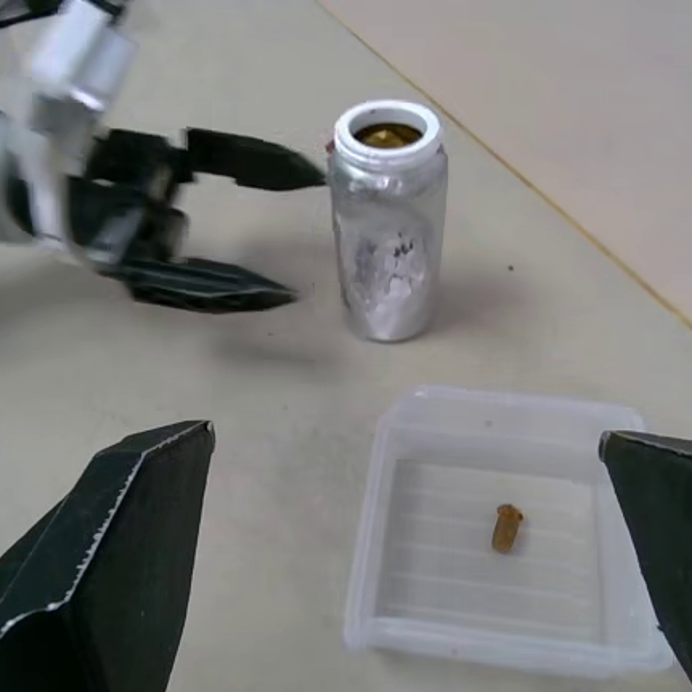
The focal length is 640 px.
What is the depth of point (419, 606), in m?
0.235
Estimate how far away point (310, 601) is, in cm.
24.0
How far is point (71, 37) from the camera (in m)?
0.252
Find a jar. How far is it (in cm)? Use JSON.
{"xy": [389, 161], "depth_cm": 26.1}
